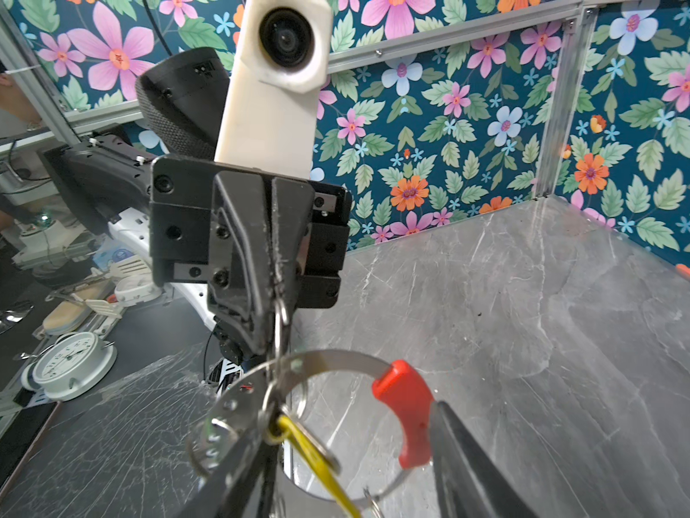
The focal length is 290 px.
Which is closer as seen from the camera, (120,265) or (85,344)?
(85,344)

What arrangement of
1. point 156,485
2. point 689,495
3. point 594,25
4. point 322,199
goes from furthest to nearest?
point 594,25 → point 156,485 → point 689,495 → point 322,199

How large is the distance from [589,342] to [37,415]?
0.935 m

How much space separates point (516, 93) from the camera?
0.660 m

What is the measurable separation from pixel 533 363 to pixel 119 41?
2.739 feet

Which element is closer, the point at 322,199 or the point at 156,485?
the point at 322,199

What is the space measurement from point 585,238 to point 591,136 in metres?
0.225

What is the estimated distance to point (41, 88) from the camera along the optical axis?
495 mm

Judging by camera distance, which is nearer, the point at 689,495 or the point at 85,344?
the point at 689,495

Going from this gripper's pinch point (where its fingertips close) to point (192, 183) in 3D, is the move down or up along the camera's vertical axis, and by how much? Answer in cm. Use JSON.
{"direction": "up", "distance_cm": 8.0}

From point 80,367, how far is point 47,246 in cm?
71.1

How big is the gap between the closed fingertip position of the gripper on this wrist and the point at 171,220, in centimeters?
11.1

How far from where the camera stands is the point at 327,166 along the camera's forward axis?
2.248 ft

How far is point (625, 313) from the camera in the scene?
1.526 ft

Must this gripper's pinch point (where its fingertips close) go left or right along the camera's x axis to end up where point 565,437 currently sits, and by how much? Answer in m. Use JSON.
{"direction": "right", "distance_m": 0.275}

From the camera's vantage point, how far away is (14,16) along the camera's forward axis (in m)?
0.461

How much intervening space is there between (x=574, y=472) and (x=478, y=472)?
1.328ft

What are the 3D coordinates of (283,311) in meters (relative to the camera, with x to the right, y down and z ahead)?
(-0.019, 0.015, 0.091)

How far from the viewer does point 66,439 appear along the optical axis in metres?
0.501

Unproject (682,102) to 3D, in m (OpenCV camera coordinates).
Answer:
(0.566, -0.247, 0.461)

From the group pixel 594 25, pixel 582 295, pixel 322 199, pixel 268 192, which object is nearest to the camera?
pixel 268 192

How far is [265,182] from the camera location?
141 millimetres

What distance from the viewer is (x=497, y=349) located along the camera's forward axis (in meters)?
0.467

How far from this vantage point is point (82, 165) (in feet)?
1.024

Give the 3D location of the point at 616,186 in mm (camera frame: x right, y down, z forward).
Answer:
(586, -147, 606)

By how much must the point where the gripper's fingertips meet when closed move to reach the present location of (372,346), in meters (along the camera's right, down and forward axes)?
(0.049, 0.097, 0.423)
